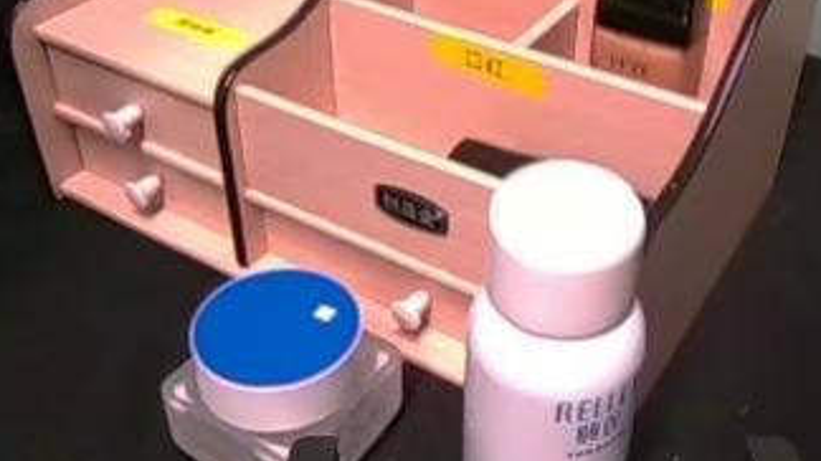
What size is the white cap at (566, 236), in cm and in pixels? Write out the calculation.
Physical span ≈ 4.1 cm
Endpoints: (562, 338), (570, 161)
Span in pixels = √((570 − 562)² + (338 − 161)²) = 177 px
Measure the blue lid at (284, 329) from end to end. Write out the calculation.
Physical span ≈ 5.3 cm
Endpoints: (191, 329), (361, 329)
Span in pixels = 361 − 191 = 170 px
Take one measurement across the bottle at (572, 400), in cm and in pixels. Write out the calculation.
Physical span ≈ 4.2 cm
Endpoints: (464, 387), (635, 409)
Span in pixels = √((635 − 464)² + (409 − 387)²) = 172 px
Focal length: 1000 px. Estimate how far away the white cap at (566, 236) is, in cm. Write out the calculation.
Depth = focal length × physical span / span in pixels = 1000 × 4.1 / 177 = 23.2 cm
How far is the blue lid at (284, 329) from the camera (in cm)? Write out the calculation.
Depth = focal length × physical span / span in pixels = 1000 × 5.3 / 170 = 31.2 cm
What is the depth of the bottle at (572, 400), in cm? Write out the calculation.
Depth = focal length × physical span / span in pixels = 1000 × 4.2 / 172 = 24.4 cm
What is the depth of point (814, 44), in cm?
59.4
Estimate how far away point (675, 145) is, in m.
0.343
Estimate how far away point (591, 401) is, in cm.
23.1
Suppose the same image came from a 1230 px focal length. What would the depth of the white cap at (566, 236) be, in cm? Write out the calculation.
Depth = focal length × physical span / span in pixels = 1230 × 4.1 / 177 = 28.5 cm
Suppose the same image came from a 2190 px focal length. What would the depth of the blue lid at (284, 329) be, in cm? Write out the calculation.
Depth = focal length × physical span / span in pixels = 2190 × 5.3 / 170 = 68.3 cm
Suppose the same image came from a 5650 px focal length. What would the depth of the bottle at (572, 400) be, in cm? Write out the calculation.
Depth = focal length × physical span / span in pixels = 5650 × 4.2 / 172 = 138.0 cm
